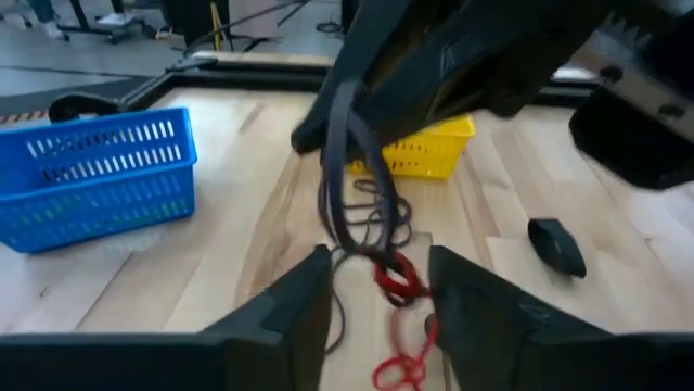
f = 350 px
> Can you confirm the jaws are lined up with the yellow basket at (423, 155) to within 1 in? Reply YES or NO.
NO
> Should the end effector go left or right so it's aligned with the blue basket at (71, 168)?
left
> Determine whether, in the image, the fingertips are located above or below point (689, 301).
above
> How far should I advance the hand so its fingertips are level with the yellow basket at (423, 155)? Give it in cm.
22.9
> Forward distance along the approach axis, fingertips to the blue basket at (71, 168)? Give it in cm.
21.7
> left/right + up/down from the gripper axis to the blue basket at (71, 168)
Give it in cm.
left by 27.1, then down by 2.9
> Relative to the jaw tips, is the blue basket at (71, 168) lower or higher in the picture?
higher
